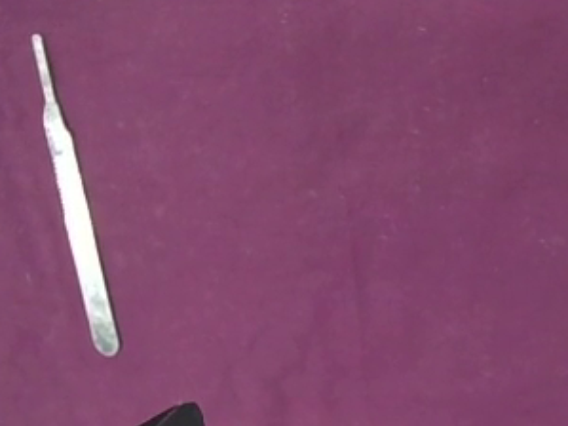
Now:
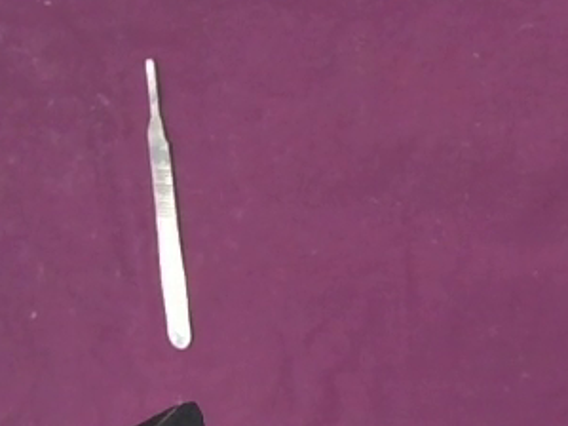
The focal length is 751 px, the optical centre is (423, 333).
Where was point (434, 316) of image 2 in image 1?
[386, 316]
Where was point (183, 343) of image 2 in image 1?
[110, 350]
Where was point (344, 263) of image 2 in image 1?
[284, 262]
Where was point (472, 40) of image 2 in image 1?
[417, 12]
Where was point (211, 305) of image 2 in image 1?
[138, 309]
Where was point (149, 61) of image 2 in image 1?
[35, 38]
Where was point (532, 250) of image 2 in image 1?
[492, 244]
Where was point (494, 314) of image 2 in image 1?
[453, 313]
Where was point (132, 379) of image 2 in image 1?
[57, 388]
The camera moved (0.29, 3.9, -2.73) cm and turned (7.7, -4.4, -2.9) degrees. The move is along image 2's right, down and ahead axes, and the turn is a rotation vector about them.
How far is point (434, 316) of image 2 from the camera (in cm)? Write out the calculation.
In image 1: (386, 316)
Lens distortion: small
Without the rotation = (386, 316) rotated by (-7.7, 4.4, 2.9) degrees = (442, 417)
Shift in y = 417 - 316 = 101 px
Pixels from centre = 417 - 333 = 84 px
Depth = (focal length * move down - pixels from centre * move ahead) / shift = (751 * 3.9 - 84 * (-2.73)) / 101 = (2928.9 - (-229.32)) / 101 = 3158.22 / 101 = 31.3 cm
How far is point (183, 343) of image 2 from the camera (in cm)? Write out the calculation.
In image 1: (110, 350)
Lens distortion: small
Without the rotation = (110, 350) rotated by (-7.7, 4.4, 2.9) degrees = (170, 436)
Shift in y = 436 - 343 = 93 px
Pixels from centre = 436 - 333 = 103 px
Depth = (focal length * move down - pixels from centre * move ahead) / shift = (751 * 3.9 - 103 * (-2.73)) / 93 = (2928.9 - (-281.19)) / 93 = 3210.09 / 93 = 34.5 cm
